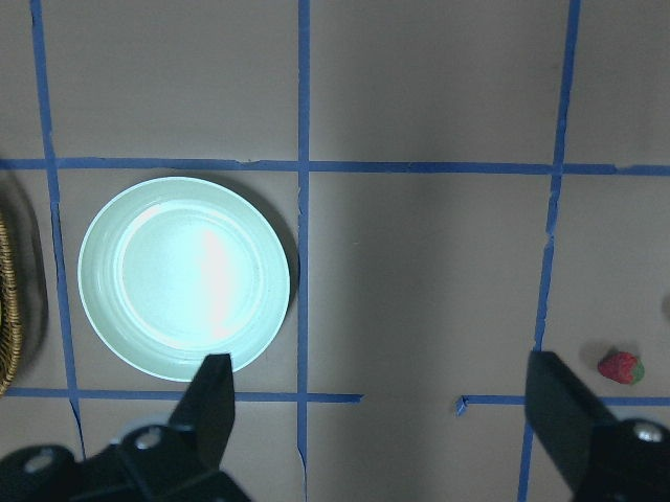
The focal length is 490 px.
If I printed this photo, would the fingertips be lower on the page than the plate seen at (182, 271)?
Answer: yes
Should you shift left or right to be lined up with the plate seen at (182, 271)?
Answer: left
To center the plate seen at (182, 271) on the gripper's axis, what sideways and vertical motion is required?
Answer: left by 17.5 cm; down by 4.8 cm
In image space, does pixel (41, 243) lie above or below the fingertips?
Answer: above
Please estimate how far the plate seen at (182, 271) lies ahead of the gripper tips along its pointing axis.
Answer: about 30.9 cm
